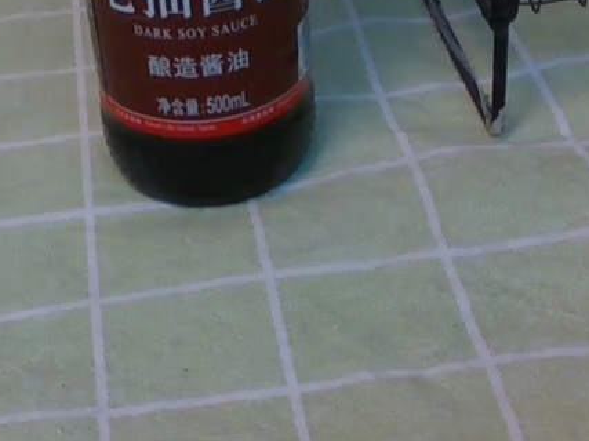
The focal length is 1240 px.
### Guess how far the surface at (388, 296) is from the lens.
13.2 inches

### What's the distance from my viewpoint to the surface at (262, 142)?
13.8 inches

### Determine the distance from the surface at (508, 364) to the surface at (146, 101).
4.6 inches

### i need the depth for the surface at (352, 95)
15.9 inches

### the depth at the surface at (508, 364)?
12.5 inches

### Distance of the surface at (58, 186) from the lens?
14.6 inches

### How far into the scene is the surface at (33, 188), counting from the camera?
14.6 inches

